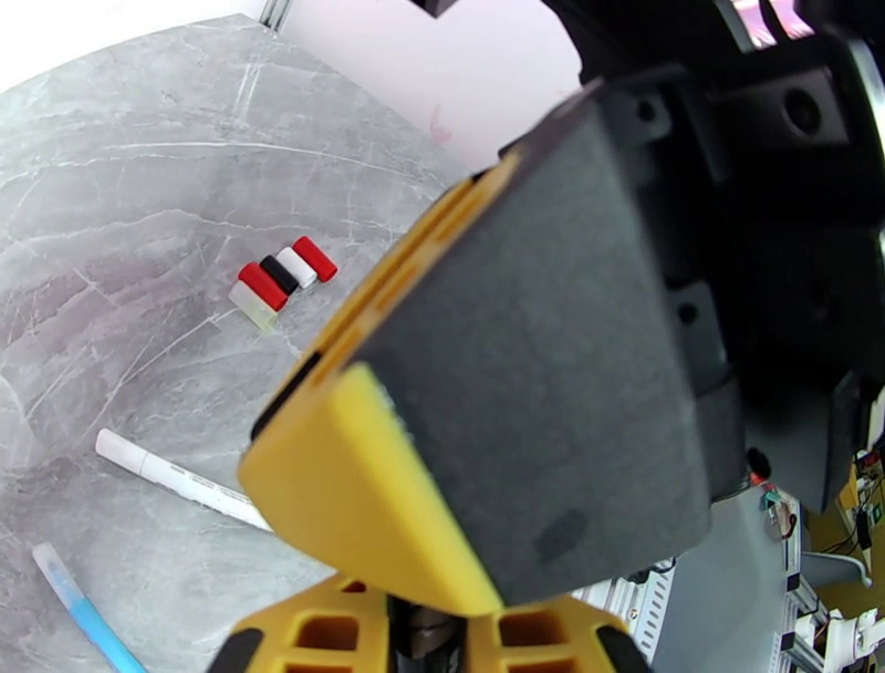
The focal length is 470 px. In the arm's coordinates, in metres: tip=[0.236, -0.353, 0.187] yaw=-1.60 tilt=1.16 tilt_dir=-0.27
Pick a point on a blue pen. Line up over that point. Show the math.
Blue pen: pixel (90, 624)
Spot straight below the gripper: (443, 575)
Gap right in the image ≈ -0.107 m
Gap up in the image ≈ -0.042 m
Image right, in the arm's axes = (cos(yaw), sin(yaw)) = (cos(-1.60), sin(-1.60)) = (-0.029, -1.000)
Image up, in the arm's axes = (-sin(yaw), cos(yaw)) = (1.000, -0.029)
Move = gap right · image right + gap up · image up = -0.107 · (-0.029, -1.000) + (-0.042) · (1.000, -0.029) = (-0.039, 0.108) m
Target = tip + move = (0.236, -0.353) + (-0.039, 0.108) = (0.197, -0.245) m
Distance to move = √((-0.039)² + 0.108²) = 0.115 m
Lined up already (within 0.02 m)? 0.115 ≥ 0.02, so no
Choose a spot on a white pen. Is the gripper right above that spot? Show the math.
White pen: pixel (117, 449)
Spot straight below the gripper: (443, 575)
Gap right in the image ≈ -0.107 m
Gap up in the image ≈ 0.060 m
Image right, in the arm's axes = (cos(yaw), sin(yaw)) = (cos(-1.60), sin(-1.60)) = (-0.029, -1.000)
Image up, in the arm's axes = (-sin(yaw), cos(yaw)) = (1.000, -0.029)
Move = gap right · image right + gap up · image up = -0.107 · (-0.029, -1.000) + 0.060 · (1.000, -0.029) = (0.063, 0.105) m
Target = tip + move = (0.236, -0.353) + (0.063, 0.105) = (0.299, -0.248) m
Distance to move = √(0.063² + 0.105²) = 0.122 m
Lined up (within 0.02 m)? 0.122 ≥ 0.02, so no
